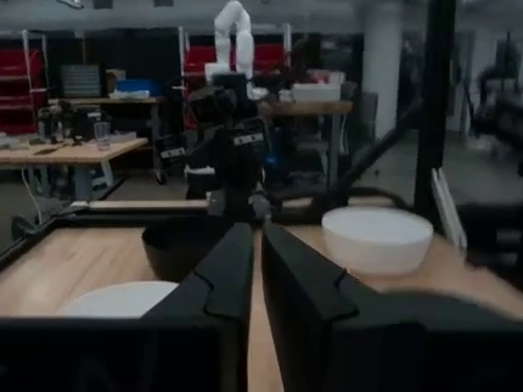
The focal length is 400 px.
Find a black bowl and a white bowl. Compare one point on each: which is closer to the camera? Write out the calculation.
Black bowl: at (179, 233), depth ≈ 66.7 cm
White bowl: at (384, 250), depth ≈ 53.4 cm
Comparison: 53.4 < 66.7
Closer: white bowl
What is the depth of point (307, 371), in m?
0.069
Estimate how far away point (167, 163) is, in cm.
64.3
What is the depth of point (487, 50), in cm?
440.5
